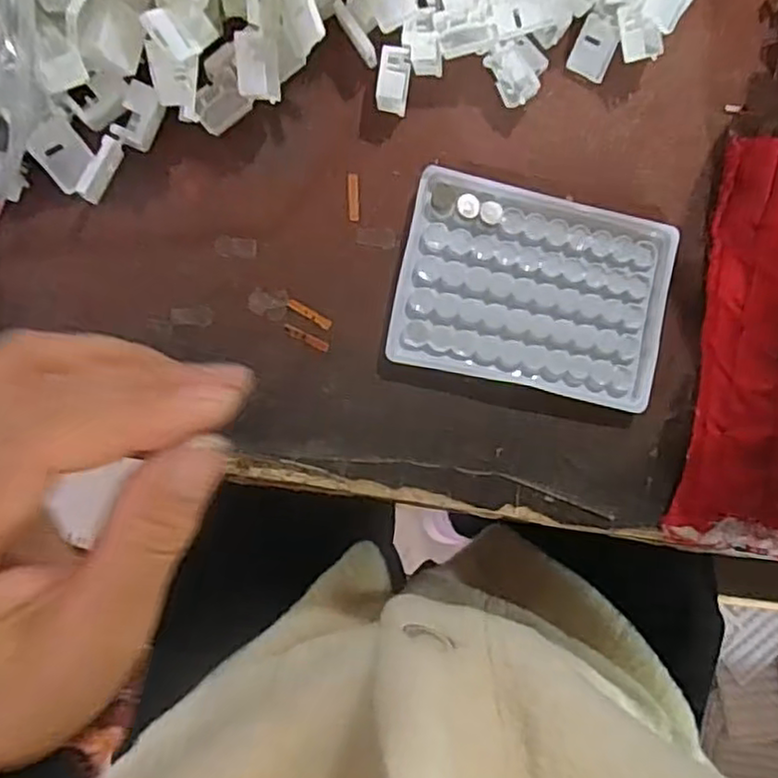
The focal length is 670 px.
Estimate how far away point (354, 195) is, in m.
0.313
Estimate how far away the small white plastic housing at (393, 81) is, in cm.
31.2
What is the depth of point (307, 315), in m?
0.310
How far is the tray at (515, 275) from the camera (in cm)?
32.4
